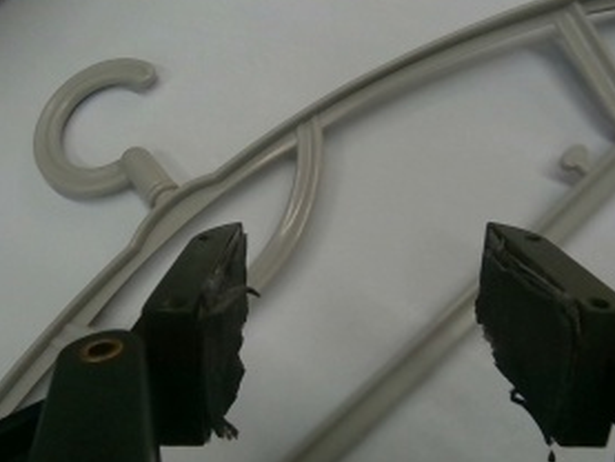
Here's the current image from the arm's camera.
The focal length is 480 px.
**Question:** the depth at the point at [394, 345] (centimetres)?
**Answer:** 15.9 cm

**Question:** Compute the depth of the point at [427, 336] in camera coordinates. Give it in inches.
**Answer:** 6.2 in

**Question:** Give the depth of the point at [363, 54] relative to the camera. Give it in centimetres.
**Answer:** 19.9 cm

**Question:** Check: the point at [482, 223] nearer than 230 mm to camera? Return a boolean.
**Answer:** True

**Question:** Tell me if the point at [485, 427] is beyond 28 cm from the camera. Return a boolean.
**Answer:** False

